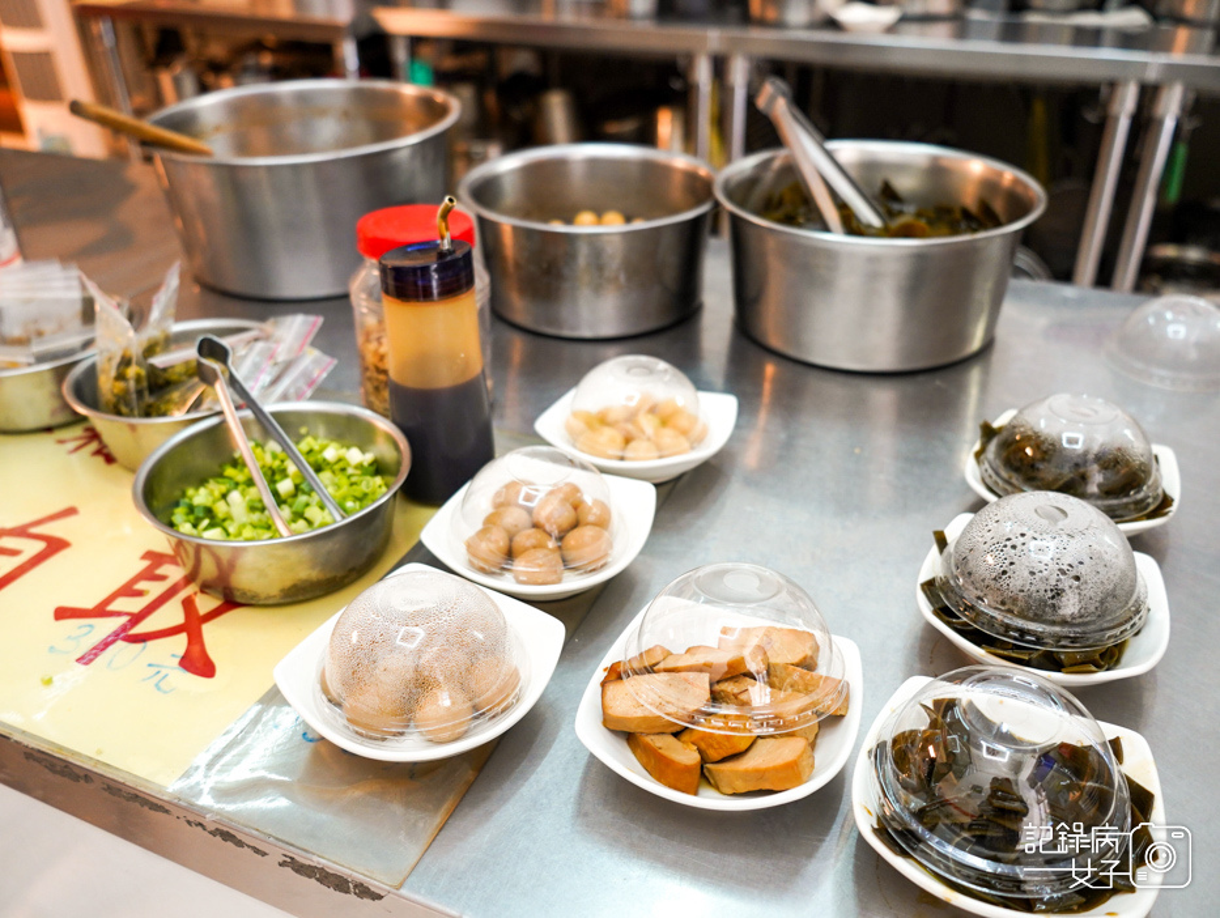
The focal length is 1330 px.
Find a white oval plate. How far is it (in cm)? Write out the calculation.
Pixel: (412, 747)
Edges: (292, 705), (559, 658)
Apparent span = √((559 - 292)² + (705 - 658)²) = 271 px
Actual span ≈ 13.8 cm
Depth = focal length × actual span / apparent span = 1330 × 13.8 / 271 = 67.7 cm
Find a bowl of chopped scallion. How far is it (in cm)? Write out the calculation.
Pixel: (242, 519)
Edges: (151, 522), (404, 477)
Apparent span = √((404 - 151)² + (522 - 477)²) = 257 px
Actual span ≈ 15.3 cm
Depth = focal length × actual span / apparent span = 1330 × 15.3 / 257 = 79.2 cm
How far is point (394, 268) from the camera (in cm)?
76.3
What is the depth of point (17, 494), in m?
0.85
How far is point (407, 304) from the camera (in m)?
0.78
